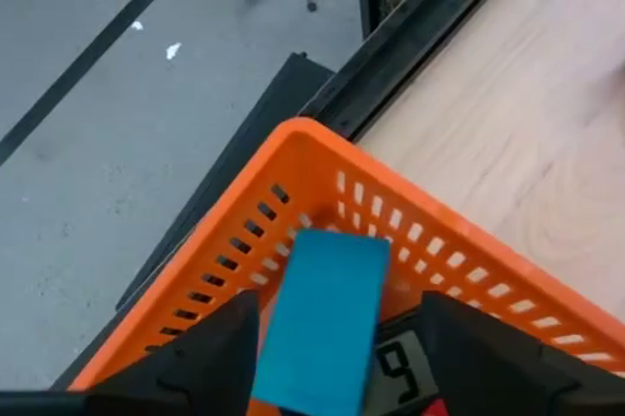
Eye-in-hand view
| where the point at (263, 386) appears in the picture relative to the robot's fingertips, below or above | Below. |
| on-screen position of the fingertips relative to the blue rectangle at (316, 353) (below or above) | Above. |
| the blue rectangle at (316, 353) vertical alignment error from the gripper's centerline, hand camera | Down 2 cm. |
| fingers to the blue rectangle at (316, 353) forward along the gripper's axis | 1 cm. |
